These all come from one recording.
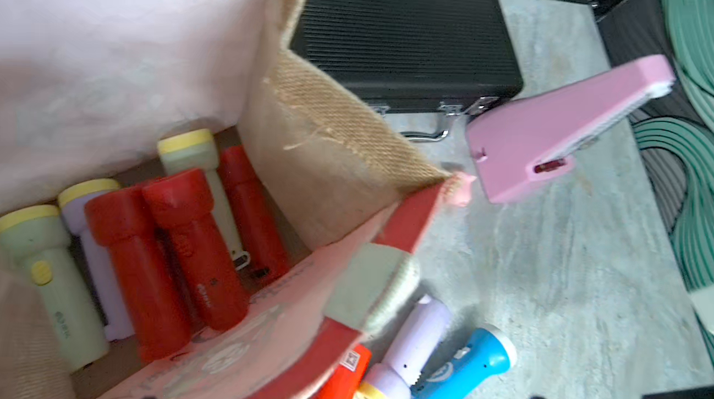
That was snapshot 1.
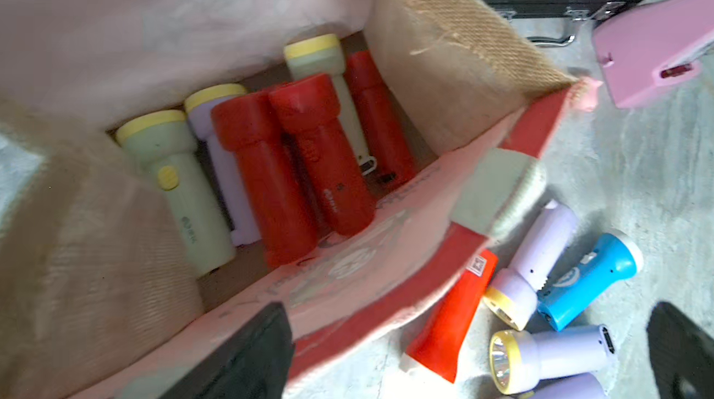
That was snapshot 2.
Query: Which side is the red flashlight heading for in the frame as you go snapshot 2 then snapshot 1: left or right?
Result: Left.
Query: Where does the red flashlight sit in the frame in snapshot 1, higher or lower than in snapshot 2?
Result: Lower.
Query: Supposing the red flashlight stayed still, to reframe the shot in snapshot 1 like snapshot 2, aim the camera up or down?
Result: Down.
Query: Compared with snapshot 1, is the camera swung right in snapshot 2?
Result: No.
